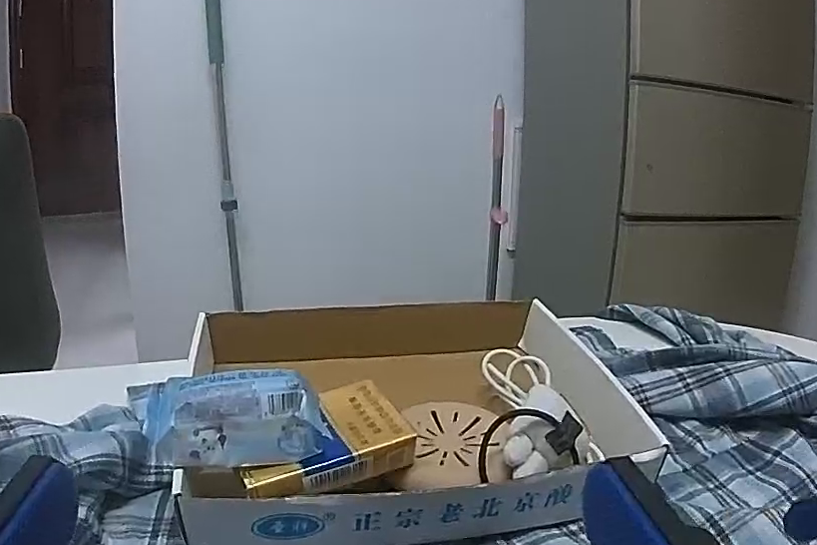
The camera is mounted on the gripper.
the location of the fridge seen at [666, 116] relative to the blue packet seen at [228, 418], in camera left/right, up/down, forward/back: 0.639 m to the right, 0.355 m up and 0.678 m forward
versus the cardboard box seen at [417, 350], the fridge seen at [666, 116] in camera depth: farther
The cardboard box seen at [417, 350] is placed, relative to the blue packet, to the right in this shot.
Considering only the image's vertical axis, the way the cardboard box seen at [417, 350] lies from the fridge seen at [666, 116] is down.
